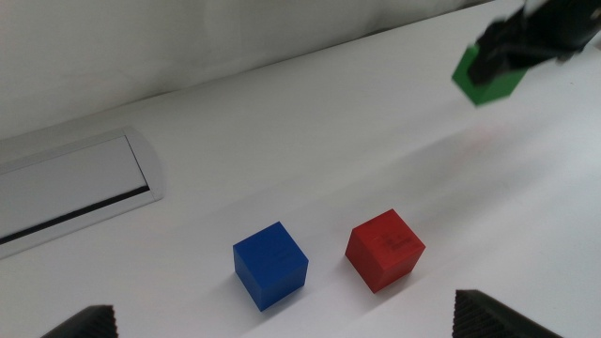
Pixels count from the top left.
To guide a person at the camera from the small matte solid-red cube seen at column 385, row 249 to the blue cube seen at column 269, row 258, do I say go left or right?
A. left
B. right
A
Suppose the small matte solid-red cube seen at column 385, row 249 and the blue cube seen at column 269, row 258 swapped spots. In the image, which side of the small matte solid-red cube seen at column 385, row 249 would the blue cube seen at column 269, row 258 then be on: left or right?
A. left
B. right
B
